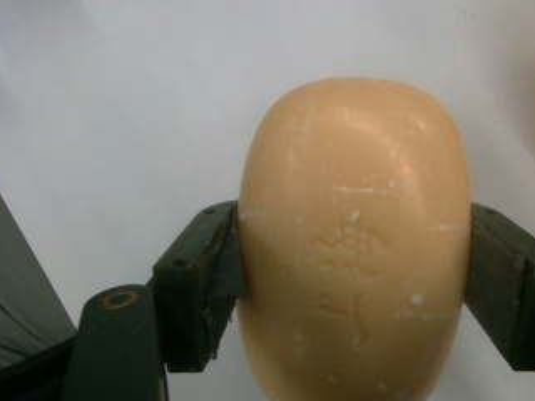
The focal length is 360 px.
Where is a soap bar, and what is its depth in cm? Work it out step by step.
Pixel: (353, 223)
Edges: (241, 239), (468, 239)
Span in pixels = 468 − 241 = 227 px
Actual span ≈ 5.2 cm
Distance = focal length × actual span ÷ span in pixels = 360 × 5.2 ÷ 227 = 8.2 cm
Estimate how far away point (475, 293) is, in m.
0.084
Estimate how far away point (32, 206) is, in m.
0.154
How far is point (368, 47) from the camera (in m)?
0.146
